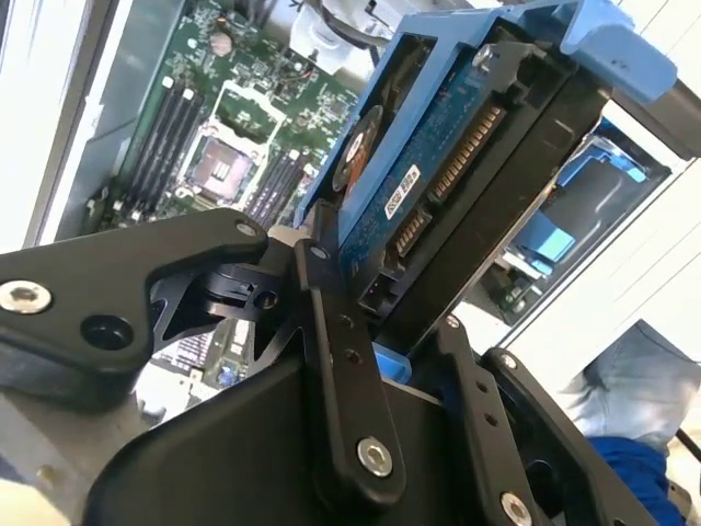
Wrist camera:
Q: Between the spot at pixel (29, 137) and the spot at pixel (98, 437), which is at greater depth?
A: spot at pixel (29, 137)
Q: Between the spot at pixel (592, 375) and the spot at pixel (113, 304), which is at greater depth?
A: spot at pixel (592, 375)
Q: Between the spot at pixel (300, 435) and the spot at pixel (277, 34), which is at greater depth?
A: spot at pixel (277, 34)
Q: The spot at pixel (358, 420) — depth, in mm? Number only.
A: 71
